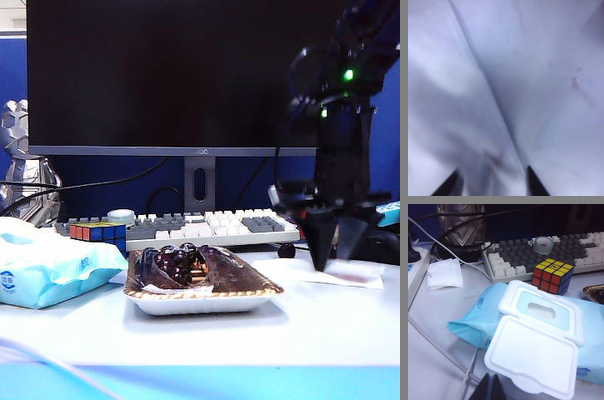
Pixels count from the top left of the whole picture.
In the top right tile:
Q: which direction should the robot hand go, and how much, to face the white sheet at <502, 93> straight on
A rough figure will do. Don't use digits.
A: right: zero inches / up: one inch
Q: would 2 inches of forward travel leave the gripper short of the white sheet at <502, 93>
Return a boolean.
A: false
